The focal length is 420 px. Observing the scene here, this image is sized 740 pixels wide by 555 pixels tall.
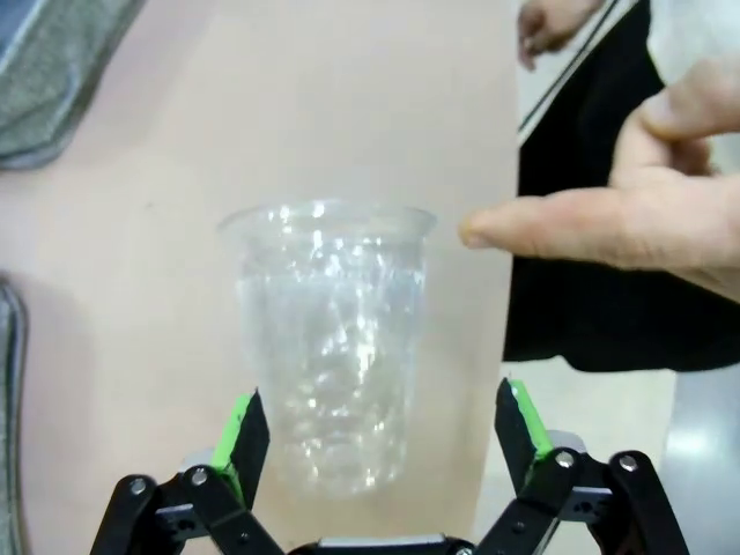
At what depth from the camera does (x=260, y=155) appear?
0.228m

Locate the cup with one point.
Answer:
(328, 337)

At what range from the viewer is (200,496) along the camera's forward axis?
0.085 m

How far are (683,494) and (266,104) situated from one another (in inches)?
62.30

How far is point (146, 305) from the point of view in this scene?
8.03 inches

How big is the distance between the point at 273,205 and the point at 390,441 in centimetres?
13.7

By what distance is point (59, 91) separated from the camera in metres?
0.188

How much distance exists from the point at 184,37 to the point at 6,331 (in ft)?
0.727

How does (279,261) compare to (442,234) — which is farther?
(442,234)

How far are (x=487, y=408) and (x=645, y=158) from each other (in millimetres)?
149

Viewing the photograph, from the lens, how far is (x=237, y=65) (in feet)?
0.783

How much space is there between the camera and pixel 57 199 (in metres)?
0.207

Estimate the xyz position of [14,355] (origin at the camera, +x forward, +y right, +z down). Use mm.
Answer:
(180, -202, 40)

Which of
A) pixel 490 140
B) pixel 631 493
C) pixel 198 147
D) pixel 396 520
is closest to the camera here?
pixel 631 493

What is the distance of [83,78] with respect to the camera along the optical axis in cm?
20.5

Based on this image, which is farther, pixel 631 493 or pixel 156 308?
pixel 156 308

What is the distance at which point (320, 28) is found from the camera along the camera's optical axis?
252mm

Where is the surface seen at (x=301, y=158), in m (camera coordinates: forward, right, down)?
(0.230, -0.037, -0.072)
